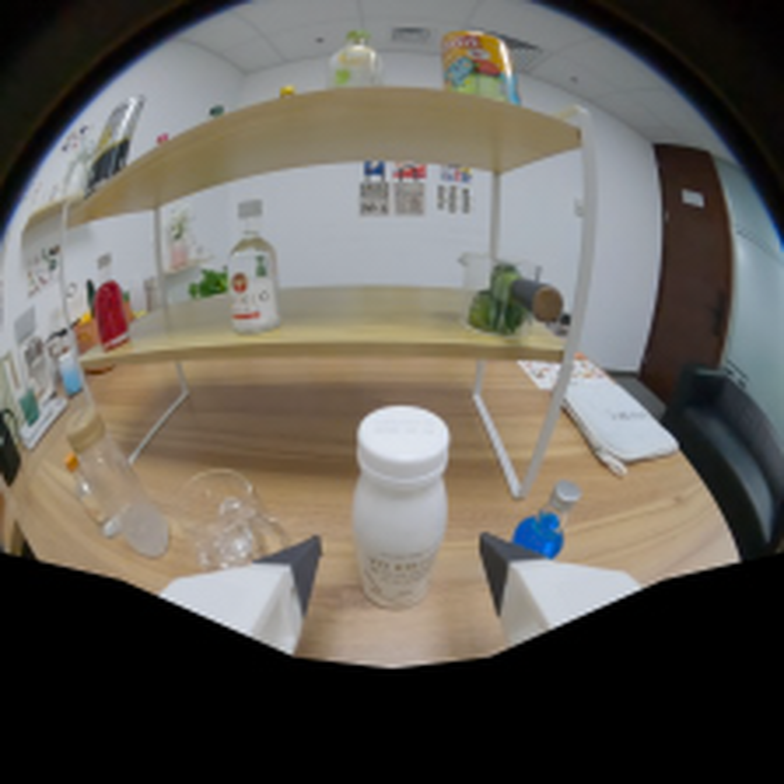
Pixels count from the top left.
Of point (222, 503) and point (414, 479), point (414, 479) is higher.
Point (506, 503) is 0.0 in above the table.
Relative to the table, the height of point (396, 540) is 4.1 in.
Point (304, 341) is 6.3 in above the table.
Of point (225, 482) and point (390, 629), point (390, 629) is lower.
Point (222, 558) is 2.2 in above the table.
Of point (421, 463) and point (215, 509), point (421, 463) is higher.
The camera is 9.0 in above the table.
